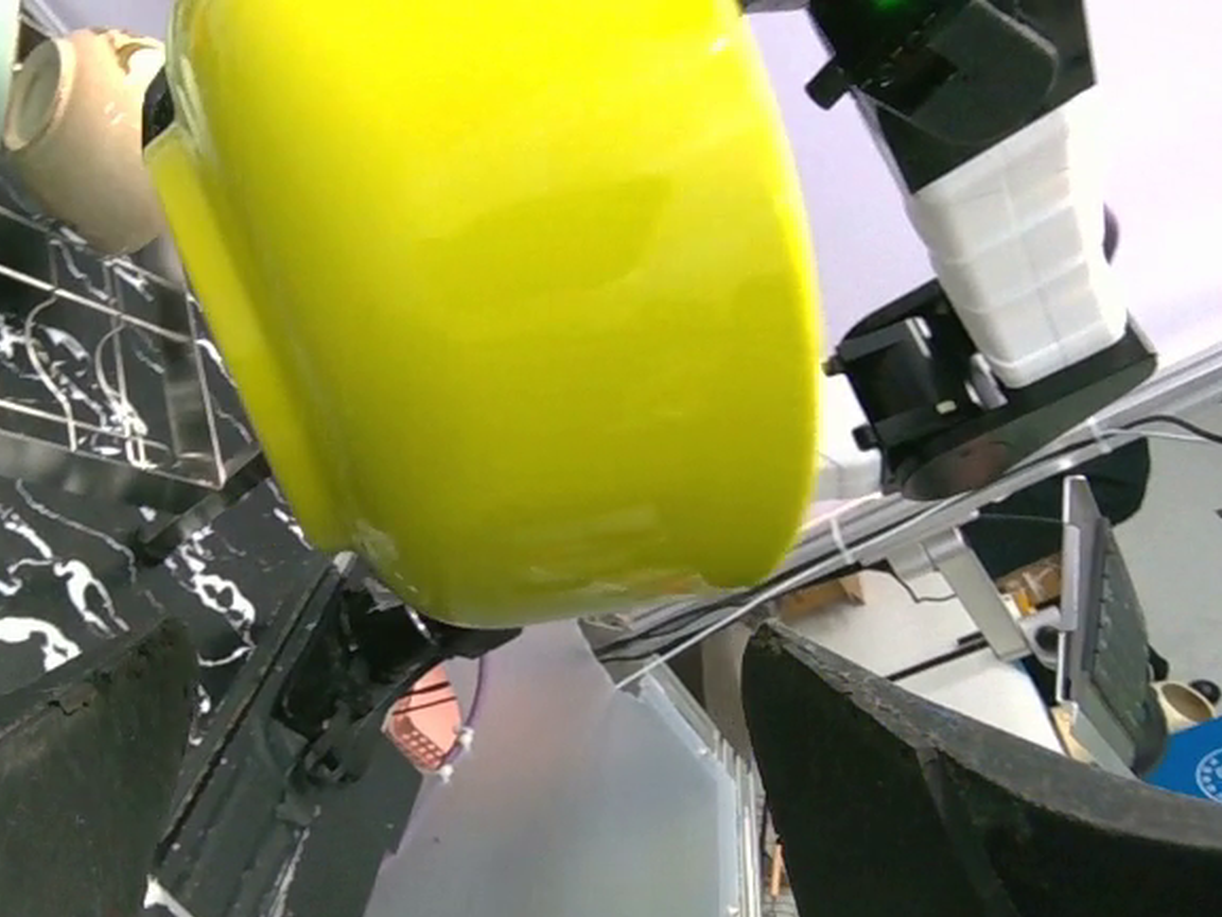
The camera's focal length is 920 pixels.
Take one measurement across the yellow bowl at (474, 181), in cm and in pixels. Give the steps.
Actual span ≈ 6.3 cm
Edge pixels: (206, 313), (817, 313)
Span in the image = 817 − 206 = 611 px
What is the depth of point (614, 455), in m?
0.091
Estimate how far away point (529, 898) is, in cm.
62.5
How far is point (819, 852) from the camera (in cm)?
11.3
